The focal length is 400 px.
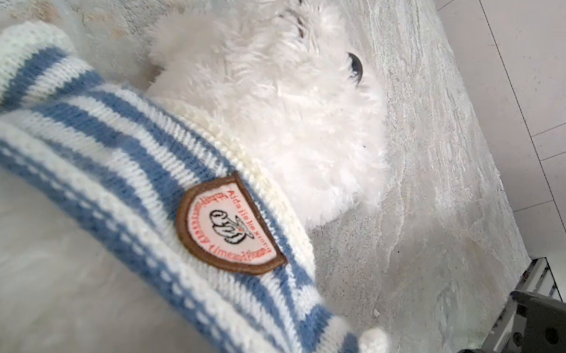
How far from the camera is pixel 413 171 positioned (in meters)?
0.406

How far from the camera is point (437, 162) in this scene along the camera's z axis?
451 mm

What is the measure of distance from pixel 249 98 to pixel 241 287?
8.5 centimetres

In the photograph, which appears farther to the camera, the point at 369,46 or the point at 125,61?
the point at 369,46

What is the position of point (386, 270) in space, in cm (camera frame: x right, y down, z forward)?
(8.8, 7.5, 32.6)

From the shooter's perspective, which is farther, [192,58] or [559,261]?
[559,261]

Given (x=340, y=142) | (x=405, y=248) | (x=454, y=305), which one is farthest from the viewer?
(x=454, y=305)

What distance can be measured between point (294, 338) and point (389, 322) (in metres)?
0.236

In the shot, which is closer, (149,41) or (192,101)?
(192,101)

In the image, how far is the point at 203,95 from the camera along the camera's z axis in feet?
0.535

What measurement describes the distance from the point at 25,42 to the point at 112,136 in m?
0.051

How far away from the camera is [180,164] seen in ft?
0.402

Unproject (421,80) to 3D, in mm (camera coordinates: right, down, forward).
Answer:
(171, -108, 488)

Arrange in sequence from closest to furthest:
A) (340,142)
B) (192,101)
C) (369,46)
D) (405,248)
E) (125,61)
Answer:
(192,101), (340,142), (125,61), (405,248), (369,46)

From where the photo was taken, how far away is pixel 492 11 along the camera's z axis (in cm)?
60.9

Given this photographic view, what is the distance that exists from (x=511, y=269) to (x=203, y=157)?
1.722ft

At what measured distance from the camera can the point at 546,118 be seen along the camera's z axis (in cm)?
58.1

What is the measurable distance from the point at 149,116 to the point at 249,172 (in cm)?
3.5

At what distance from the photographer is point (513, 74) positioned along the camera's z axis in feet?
1.974

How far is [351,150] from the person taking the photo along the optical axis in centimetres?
18.6

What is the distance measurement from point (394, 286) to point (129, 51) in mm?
249

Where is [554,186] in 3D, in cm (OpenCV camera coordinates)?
(42.3, 1.6, 58.8)

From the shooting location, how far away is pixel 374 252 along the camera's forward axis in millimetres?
323
